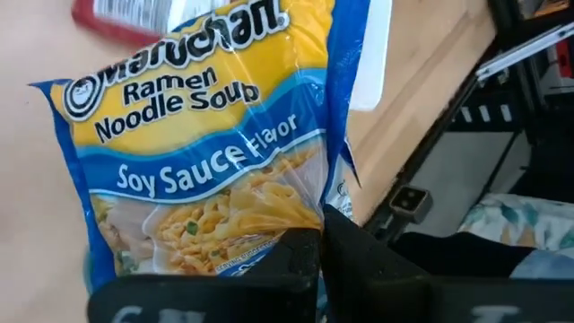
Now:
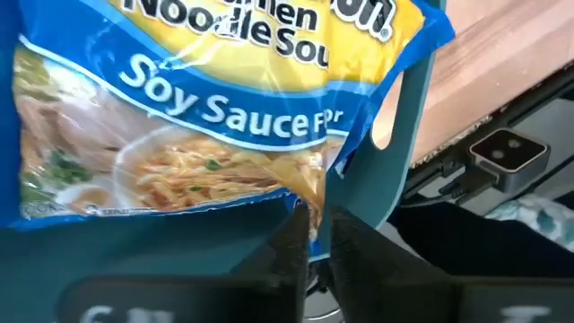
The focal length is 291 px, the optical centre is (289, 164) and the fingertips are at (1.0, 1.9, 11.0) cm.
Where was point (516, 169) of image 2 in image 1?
[414, 210]
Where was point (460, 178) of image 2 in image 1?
[391, 222]
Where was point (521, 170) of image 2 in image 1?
[417, 211]
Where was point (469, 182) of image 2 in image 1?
[396, 224]
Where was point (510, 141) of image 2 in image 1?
[409, 193]
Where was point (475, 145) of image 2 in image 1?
[392, 201]
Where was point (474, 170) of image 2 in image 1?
[397, 215]
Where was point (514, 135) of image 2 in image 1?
[409, 189]
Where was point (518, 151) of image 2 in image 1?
[414, 198]
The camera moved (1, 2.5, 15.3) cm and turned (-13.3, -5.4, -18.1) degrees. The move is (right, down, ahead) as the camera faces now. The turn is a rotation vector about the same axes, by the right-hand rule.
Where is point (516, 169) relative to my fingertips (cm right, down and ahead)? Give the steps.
Match in image 1: (414, 210)
Lens distortion: small
Without the rotation = (414, 210) rotated by (13.3, 5.4, 18.1) degrees = (433, 185)
Disparity in x = 433 - 516 = -83 px
Pixels from centre = 433 - 289 = 144 px
Depth = (focal length * move right - pixels from centre * move ahead) / disparity = (291 * 1 - 144 * 15.3) / (-83) = (291 - 2203.2) / (-83) = -1912.2 / (-83) = 23.0 cm
Right of the camera ≈ 18.1 cm
Down from the camera ≈ 0.4 cm
From the fingertips = (right, down, depth) - fingertips = (18.1, 0.4, 23.0) - (1.0, 1.9, 11.0) = (17.1, -1.5, 12.0) cm
Would closing now pinch that exact spot? no
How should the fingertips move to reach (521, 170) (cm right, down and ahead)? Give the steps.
Match in image 1: (417, 211)
Lens distortion: small
Without the rotation = (417, 211) rotated by (13.3, 5.4, 18.1) degrees = (436, 187)
Disparity in x = 436 - 521 = -85 px
Pixels from centre = 436 - 289 = 147 px
Depth = (focal length * move right - pixels from centre * move ahead) / disparity = (291 * 1 - 147 * 15.3) / (-85) = (291 - 2249.1) / (-85) = -1958.1 / (-85) = 23.0 cm
Right of the camera ≈ 18.6 cm
Down from the camera ≈ 0.5 cm
From the fingertips = (right, down, depth) - fingertips = (18.6, 0.5, 23.0) - (1.0, 1.9, 11.0) = (17.6, -1.4, 12.0) cm
Would closing now pinch that exact spot? no
